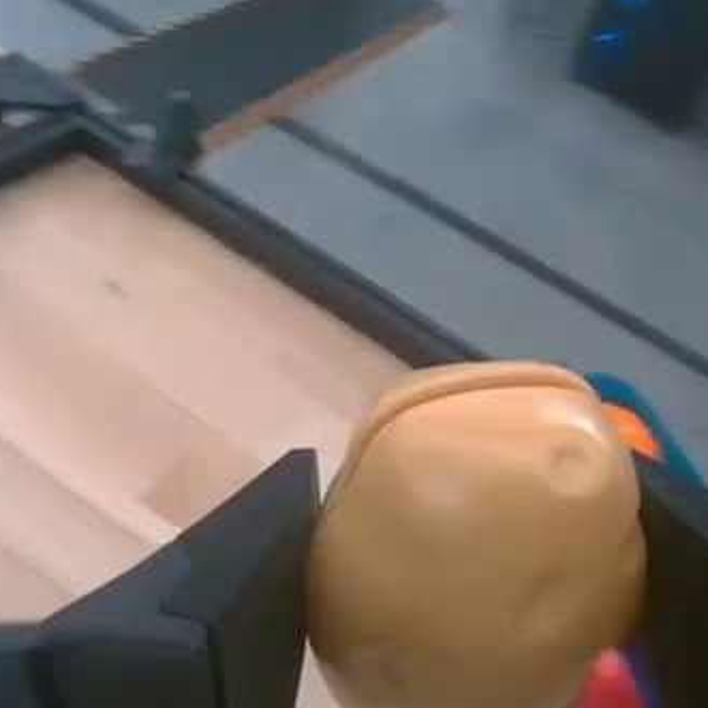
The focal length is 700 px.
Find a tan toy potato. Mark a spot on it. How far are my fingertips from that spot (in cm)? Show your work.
Where the fingertips would meet: pixel (460, 497), depth ≈ 10.9 cm
Tan toy potato: pixel (478, 555), depth ≈ 8.0 cm
Ahead = object depth - fingertip depth = 8.0 - 10.9 = -2.9 cm
Right of the fingertips ≈ -0.1 cm
Down from the fingertips ≈ 0.2 cm
Distance = sqrt(ahead^2 + right^2 + down^2) = sqrt((-2.9)^2 + (-0.1)^2 + 0.2^2) = 2.9 cm
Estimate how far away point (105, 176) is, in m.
0.414
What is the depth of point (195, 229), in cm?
40.6
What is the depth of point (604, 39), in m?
2.459
